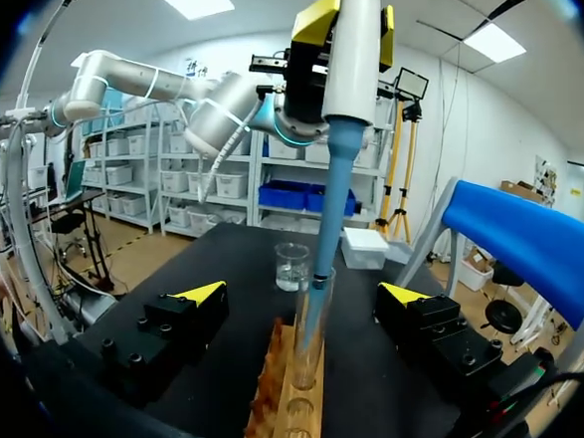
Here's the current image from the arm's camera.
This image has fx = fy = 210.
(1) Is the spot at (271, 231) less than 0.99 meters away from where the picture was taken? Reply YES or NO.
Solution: YES
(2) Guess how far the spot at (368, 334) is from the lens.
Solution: around 29.6 centimeters
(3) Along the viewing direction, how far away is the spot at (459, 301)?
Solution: around 134.4 centimeters
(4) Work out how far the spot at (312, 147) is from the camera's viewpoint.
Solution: around 161.8 centimeters
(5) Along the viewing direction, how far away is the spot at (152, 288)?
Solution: around 34.8 centimeters
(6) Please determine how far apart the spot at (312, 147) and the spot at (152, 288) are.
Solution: around 152.7 centimeters
